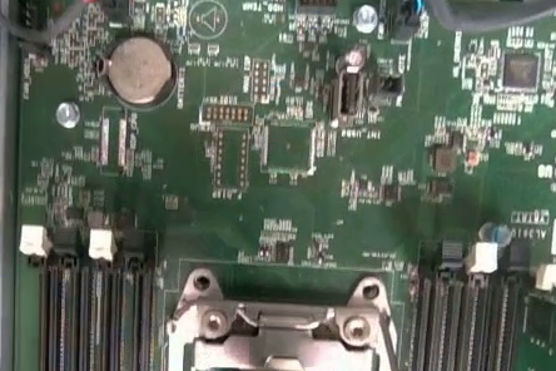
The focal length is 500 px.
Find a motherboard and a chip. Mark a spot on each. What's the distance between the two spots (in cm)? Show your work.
Motherboard: at (264, 171), depth ≈ 16.6 cm
Chip: at (520, 67), depth ≈ 16.3 cm
Offset in the image plane ≈ 9.2 cm
Depth offset = 16.6 − 16.3 = 0.3 cm
Distance = √(offset in the image plane² + depth offset²) = √(9.2² + 0.3²) = 9.2 cm
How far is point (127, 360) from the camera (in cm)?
16.9
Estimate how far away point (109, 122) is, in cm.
16.5
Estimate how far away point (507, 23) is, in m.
0.154
